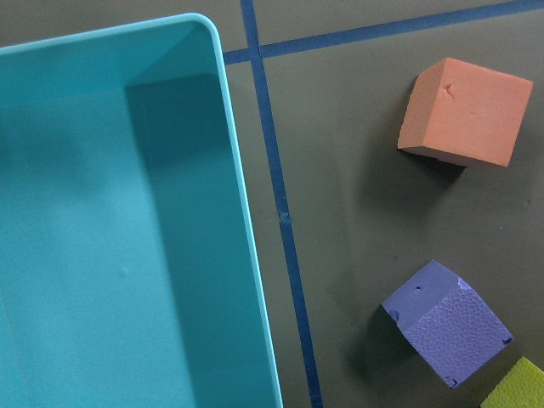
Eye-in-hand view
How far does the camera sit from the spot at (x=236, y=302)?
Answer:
34.7 centimetres
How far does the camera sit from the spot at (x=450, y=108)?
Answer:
27.0 centimetres
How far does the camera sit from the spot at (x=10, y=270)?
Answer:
33.9 centimetres
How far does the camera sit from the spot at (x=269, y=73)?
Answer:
32.2 centimetres
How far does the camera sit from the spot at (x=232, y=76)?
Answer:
32.2 centimetres
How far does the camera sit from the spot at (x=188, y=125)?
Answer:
32.6 centimetres
